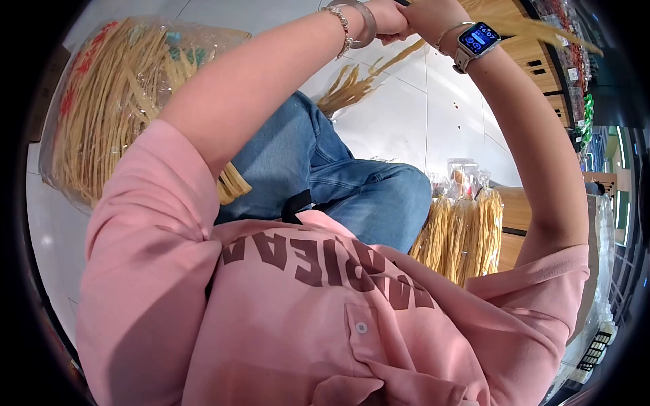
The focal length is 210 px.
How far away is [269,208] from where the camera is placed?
0.367 m

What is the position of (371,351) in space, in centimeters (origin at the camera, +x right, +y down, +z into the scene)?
(2.7, 12.0, 13.4)

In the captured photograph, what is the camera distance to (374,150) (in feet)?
2.477

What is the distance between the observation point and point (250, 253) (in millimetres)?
154

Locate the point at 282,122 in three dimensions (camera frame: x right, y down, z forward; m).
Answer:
(-0.108, -0.153, 0.373)

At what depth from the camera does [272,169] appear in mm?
369

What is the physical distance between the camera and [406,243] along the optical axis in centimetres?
47.6

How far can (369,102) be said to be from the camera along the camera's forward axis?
720 millimetres

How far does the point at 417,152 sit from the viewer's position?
83.8 centimetres

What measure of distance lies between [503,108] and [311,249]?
9.50 inches

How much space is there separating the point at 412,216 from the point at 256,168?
1.188ft

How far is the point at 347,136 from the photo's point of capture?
71.0 centimetres

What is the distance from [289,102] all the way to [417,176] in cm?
36.1

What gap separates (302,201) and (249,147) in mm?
154

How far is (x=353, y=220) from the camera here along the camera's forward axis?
46.1 centimetres

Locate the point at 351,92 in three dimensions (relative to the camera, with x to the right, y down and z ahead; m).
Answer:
(0.031, -0.252, 0.434)

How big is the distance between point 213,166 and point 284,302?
0.115 m

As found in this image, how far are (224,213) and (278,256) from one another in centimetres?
24.0
